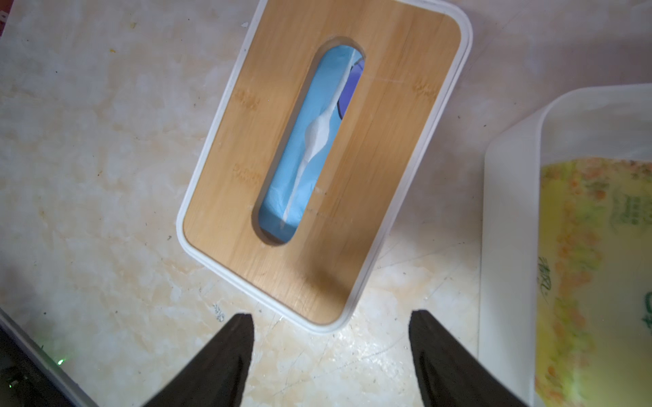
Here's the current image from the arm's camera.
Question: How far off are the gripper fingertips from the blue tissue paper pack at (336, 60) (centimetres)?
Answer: The gap is 14 centimetres.

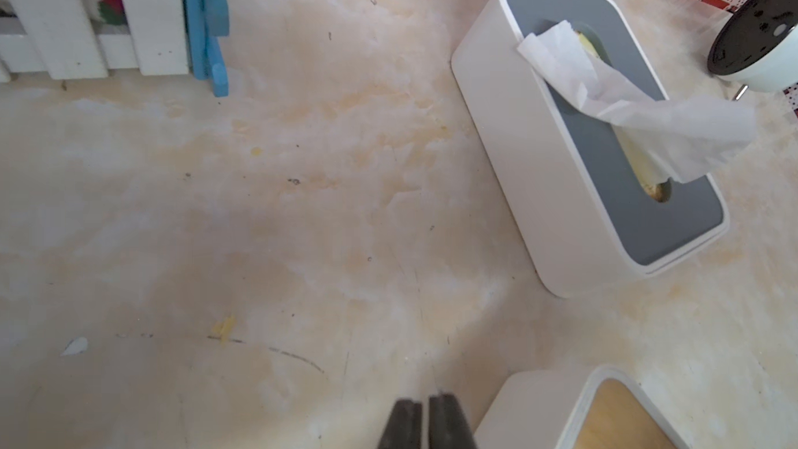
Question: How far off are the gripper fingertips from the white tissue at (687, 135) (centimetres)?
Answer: The gap is 17 centimetres.

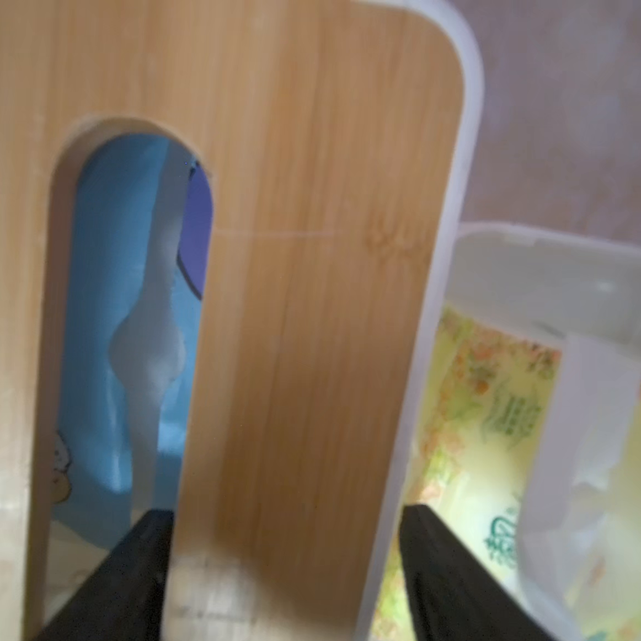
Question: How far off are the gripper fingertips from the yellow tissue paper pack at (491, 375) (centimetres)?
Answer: The gap is 8 centimetres.

